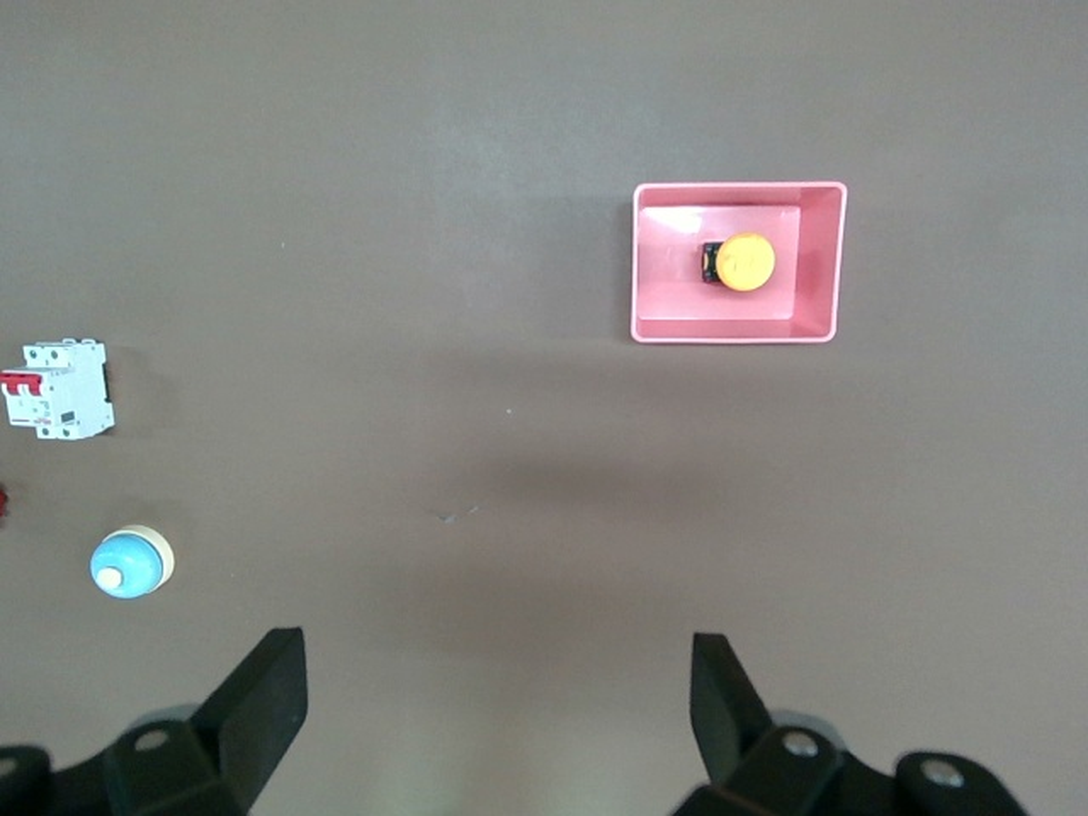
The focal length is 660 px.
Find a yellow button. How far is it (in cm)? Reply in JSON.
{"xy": [745, 255], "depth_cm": 44.6}
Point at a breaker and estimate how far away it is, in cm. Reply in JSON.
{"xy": [58, 395], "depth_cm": 51.3}
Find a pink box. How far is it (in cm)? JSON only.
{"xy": [799, 216], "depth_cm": 51.3}
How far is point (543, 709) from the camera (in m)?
0.619
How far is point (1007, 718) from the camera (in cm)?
60.1
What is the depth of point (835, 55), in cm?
48.8
